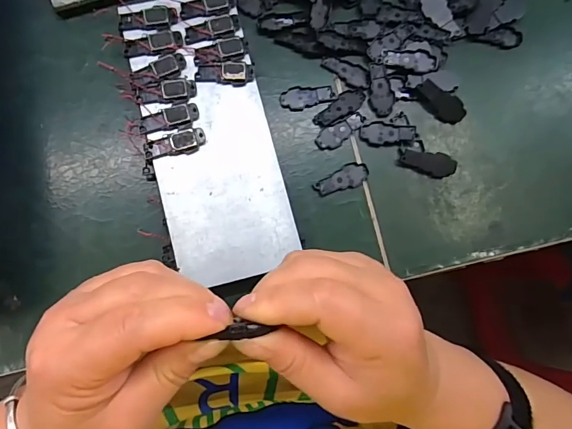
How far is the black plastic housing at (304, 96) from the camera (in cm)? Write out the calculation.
Opposite edges: (279, 98), (336, 96)
True size ≈ 4.0 cm
Apparent size = sqrt((336 - 279)^2 + (98 - 96)^2) = 57 px
Focal length ≈ 410 px
Depth = focal length * true size / apparent size = 410 * 4.0 / 57 = 28.8 cm
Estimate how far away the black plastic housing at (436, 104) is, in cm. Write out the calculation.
Opposite edges: (418, 84), (461, 120)
True size ≈ 4.1 cm
Apparent size = sqrt((461 - 418)^2 + (120 - 84)^2) = 56 px
Depth = focal length * true size / apparent size = 410 * 4.1 / 56 = 30.0 cm
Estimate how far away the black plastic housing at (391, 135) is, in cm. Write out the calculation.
Opposite edges: (358, 134), (417, 135)
True size ≈ 4.2 cm
Apparent size = sqrt((417 - 358)^2 + (135 - 134)^2) = 59 px
Depth = focal length * true size / apparent size = 410 * 4.2 / 59 = 29.2 cm
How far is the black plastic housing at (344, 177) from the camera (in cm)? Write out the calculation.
Opposite edges: (313, 188), (368, 170)
True size ≈ 4.0 cm
Apparent size = sqrt((368 - 313)^2 + (188 - 170)^2) = 58 px
Depth = focal length * true size / apparent size = 410 * 4.0 / 58 = 28.3 cm
